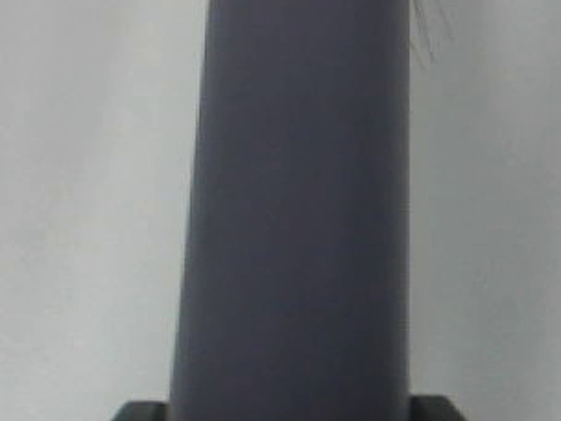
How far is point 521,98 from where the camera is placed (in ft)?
0.926

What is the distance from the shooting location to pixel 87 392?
0.278 m

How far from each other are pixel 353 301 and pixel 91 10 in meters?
0.203

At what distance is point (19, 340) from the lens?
0.278 meters

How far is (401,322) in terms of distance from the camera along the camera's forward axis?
0.357ft

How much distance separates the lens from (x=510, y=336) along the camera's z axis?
0.279 m

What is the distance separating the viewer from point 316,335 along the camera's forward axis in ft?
0.335

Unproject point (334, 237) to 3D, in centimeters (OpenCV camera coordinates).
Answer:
(0.6, 0.3, 10.6)

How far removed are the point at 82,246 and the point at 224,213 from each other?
18.0cm

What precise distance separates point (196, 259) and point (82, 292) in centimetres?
17.9

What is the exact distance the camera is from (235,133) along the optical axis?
0.111 metres

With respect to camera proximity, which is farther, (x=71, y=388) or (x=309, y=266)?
(x=71, y=388)

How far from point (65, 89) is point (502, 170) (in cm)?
13.5

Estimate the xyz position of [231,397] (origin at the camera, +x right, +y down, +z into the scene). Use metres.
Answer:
(-0.005, 0.021, 0.101)

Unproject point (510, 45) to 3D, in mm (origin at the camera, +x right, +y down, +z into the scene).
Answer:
(70, -50, 283)

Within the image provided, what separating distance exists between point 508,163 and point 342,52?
0.180 meters

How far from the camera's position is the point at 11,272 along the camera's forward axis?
0.279m

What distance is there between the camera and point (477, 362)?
0.914 feet

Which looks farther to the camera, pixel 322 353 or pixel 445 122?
pixel 445 122
